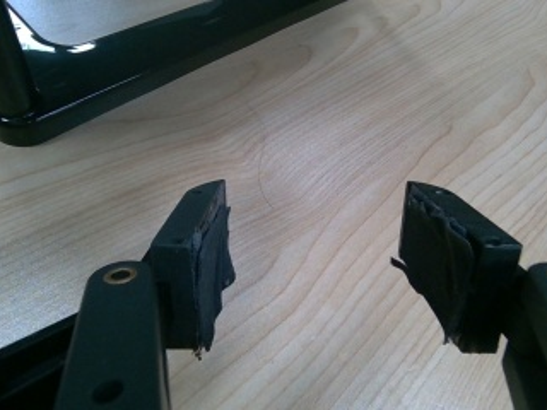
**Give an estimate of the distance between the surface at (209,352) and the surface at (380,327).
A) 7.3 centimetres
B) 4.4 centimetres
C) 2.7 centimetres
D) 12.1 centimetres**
A) 7.3 centimetres

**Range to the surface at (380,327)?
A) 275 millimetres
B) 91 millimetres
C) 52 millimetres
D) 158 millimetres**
D) 158 millimetres

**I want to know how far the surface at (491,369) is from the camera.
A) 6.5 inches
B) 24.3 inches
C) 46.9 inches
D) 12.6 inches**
A) 6.5 inches

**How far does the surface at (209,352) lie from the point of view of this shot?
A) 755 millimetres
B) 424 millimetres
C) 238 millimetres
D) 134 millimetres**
D) 134 millimetres

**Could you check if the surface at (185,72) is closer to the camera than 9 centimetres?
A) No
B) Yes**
A) No

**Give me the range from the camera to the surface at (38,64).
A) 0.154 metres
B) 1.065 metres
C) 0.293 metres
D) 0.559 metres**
A) 0.154 metres

